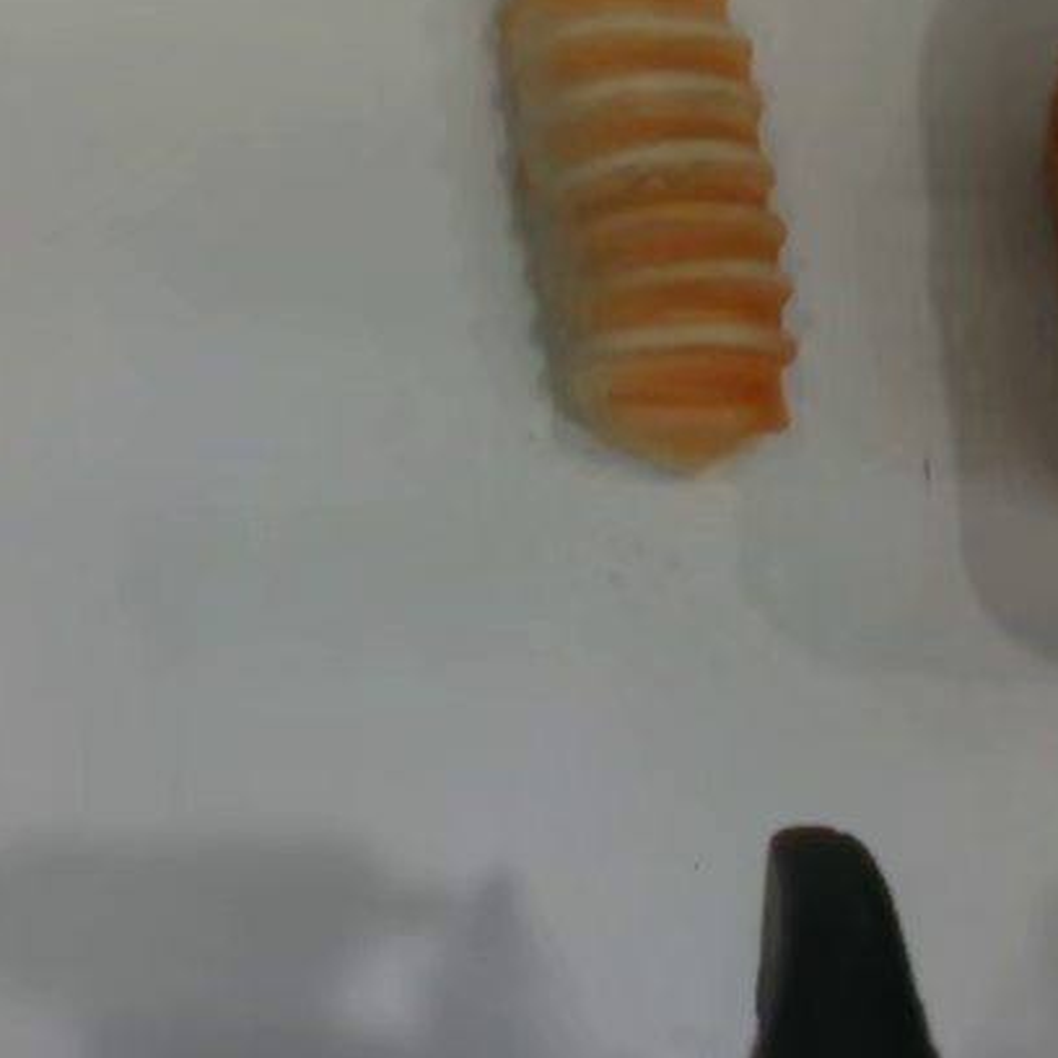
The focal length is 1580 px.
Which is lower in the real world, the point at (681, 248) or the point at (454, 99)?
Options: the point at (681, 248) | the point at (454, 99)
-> the point at (454, 99)
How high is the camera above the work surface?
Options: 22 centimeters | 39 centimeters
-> 39 centimeters
